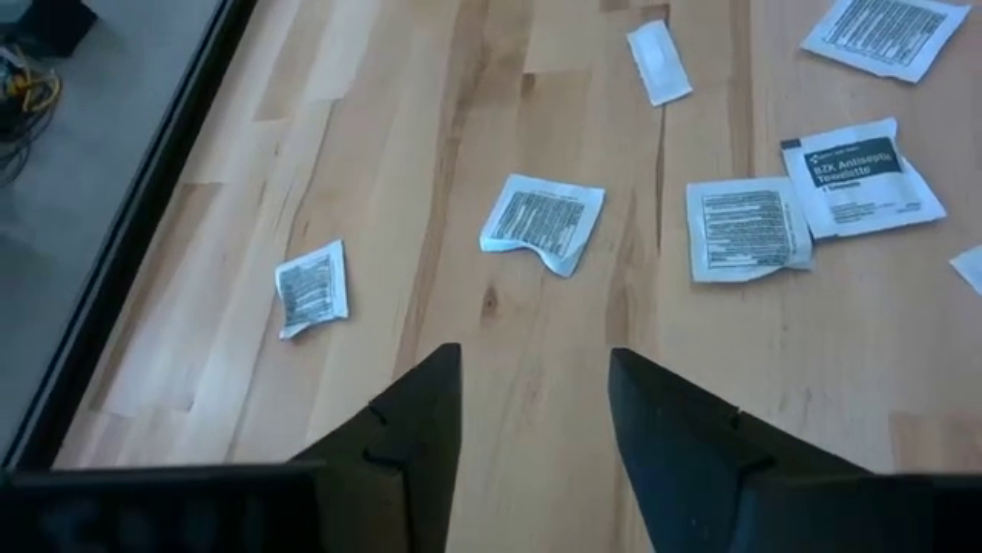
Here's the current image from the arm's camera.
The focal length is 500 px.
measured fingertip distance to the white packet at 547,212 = 0.17 meters
